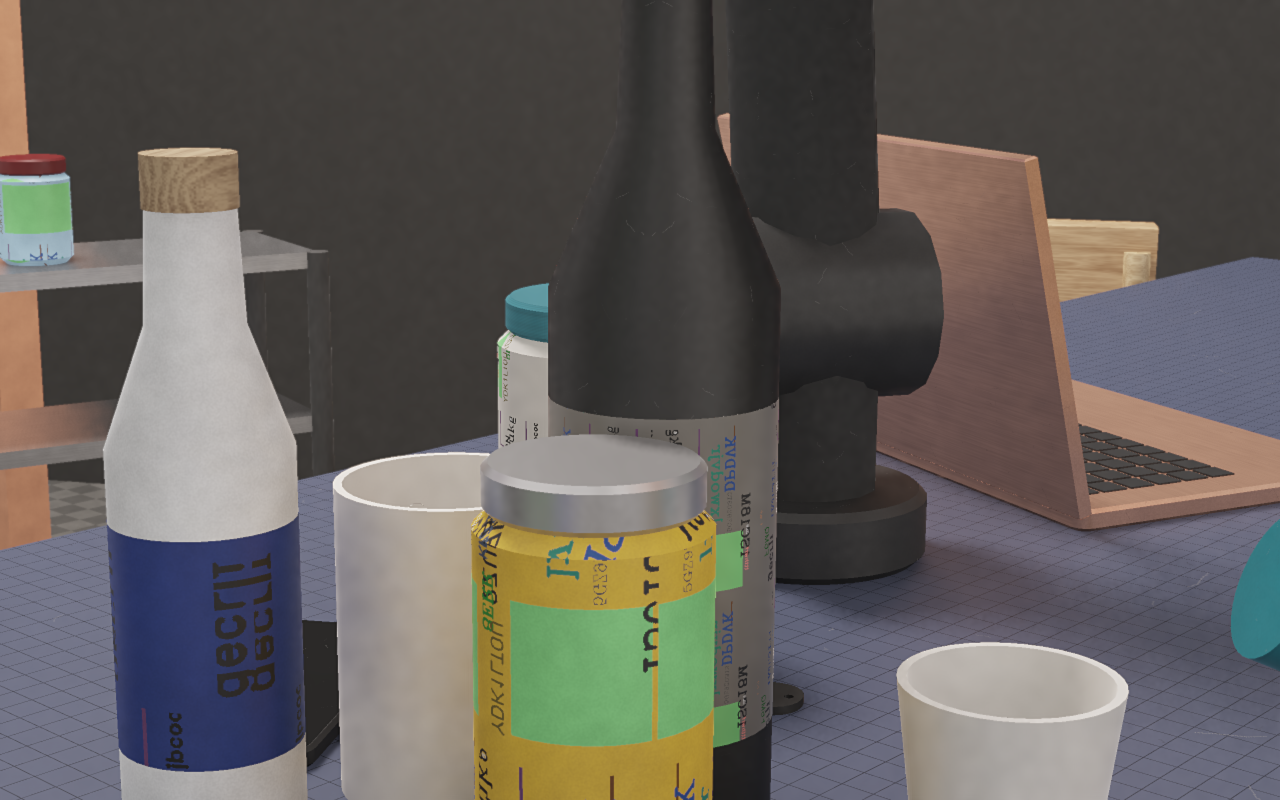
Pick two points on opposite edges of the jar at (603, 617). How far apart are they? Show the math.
Physical size ≈ 7.1 cm
Edges: (472, 617), (714, 617)
Apparent size = 714 - 472 = 242 px
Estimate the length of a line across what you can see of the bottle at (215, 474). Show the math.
Physical size ≈ 5.8 cm
Edges: (105, 478), (296, 472)
Apparent size = √((296 - 105)² + (478 - 472)²) = 191 px
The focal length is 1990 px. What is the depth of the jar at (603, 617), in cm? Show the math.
Distance = focal length · physical size / apparent size = 1990 · 7.1 / 242 = 58.4 cm
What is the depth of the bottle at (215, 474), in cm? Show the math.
Distance = focal length · physical size / apparent size = 1990 · 5.8 / 191 = 60.4 cm
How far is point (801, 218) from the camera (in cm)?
93.9
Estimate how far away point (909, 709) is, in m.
0.579
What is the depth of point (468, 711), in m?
0.672
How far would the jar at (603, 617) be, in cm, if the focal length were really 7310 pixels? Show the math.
Distance = focal length · physical size / apparent size = 7310 · 7.1 / 242 = 214.5 cm
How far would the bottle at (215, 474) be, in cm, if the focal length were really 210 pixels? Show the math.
Distance = focal length · physical size / apparent size = 210 · 5.8 / 191 = 6.4 cm
